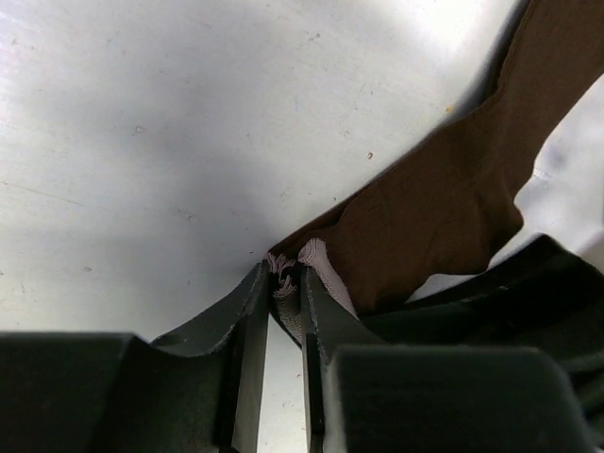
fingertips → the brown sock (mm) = 87
